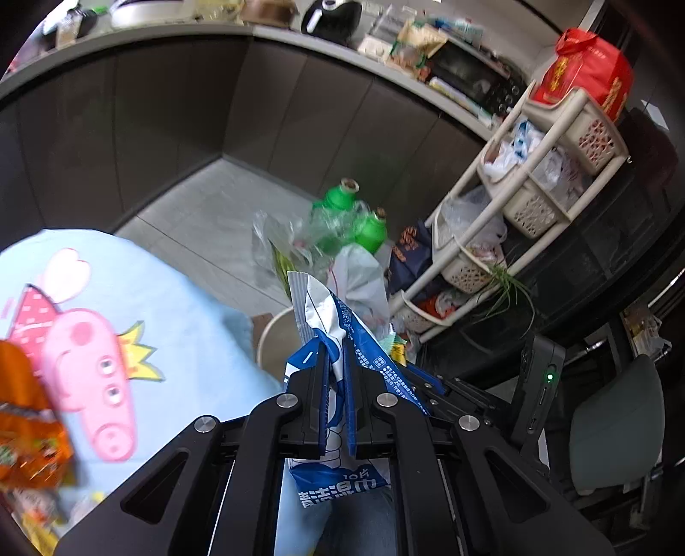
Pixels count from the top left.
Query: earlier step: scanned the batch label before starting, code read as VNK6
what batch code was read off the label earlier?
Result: the batch code read earlier was VNK6.
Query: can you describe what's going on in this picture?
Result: a black gripper is holding a blue and white plastic packet in what looks like a kitchen. there's a light blue surface with a pink cartoon pig on the left, and a basket rack full of bags on the right. a long counter with appliances and other stuff on it runs along the back.
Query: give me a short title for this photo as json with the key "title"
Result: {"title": "gripper holding a packet in a cluttered kitchen"}
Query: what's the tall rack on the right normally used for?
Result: It's normally used for storing household or kitchen items in its stacked baskets.
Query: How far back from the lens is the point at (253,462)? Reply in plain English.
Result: Maybe 51mm.
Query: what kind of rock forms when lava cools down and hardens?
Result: igneous rock
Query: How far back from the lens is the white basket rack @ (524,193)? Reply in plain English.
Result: That's 496mm.
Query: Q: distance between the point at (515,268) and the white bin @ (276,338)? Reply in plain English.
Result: Roughly 699mm in a straight line.
